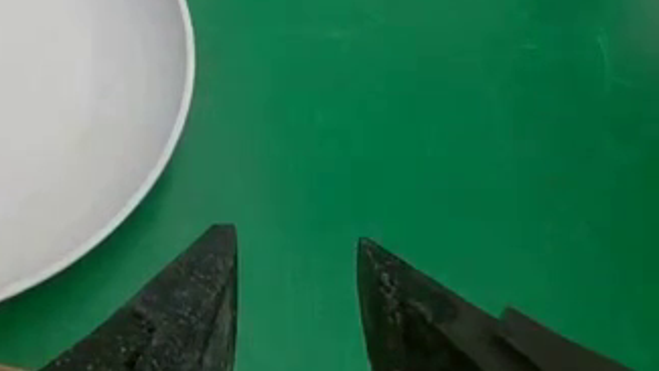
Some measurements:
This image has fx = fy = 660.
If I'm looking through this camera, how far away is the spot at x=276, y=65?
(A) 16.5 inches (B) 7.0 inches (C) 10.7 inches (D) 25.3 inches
(C) 10.7 inches
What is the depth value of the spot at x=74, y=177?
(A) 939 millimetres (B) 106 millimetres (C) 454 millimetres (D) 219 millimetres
(D) 219 millimetres
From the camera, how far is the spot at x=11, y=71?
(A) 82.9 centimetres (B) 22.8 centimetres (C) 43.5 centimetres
(B) 22.8 centimetres
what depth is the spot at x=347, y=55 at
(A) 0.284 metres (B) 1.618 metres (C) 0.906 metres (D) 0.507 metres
(A) 0.284 metres
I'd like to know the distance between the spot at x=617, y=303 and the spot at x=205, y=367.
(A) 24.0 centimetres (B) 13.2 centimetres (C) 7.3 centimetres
(A) 24.0 centimetres
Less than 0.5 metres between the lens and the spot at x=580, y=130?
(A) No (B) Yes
(B) Yes
